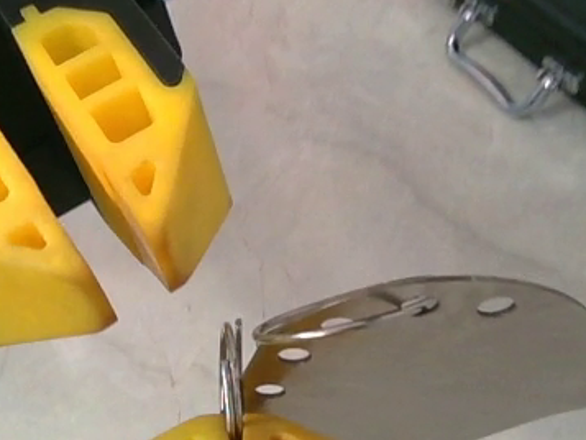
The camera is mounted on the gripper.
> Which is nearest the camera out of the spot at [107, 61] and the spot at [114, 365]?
the spot at [107, 61]
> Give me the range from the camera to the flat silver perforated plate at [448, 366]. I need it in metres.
0.14 metres
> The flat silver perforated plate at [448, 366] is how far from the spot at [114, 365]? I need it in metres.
0.33 metres
